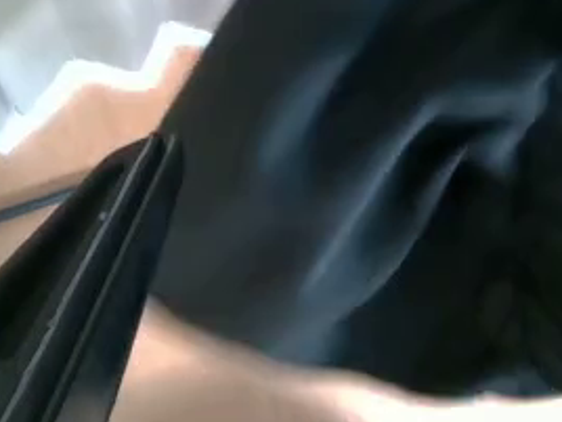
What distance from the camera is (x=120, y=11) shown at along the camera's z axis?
1088mm

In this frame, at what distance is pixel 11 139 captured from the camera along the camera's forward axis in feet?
4.245

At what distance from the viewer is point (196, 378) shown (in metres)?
1.216

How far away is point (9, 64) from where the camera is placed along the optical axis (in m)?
1.126

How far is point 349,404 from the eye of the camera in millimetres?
1226

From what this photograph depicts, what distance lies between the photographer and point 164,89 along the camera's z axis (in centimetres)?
134.4

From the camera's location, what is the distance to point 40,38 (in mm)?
1144

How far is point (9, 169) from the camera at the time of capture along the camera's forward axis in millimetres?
1280
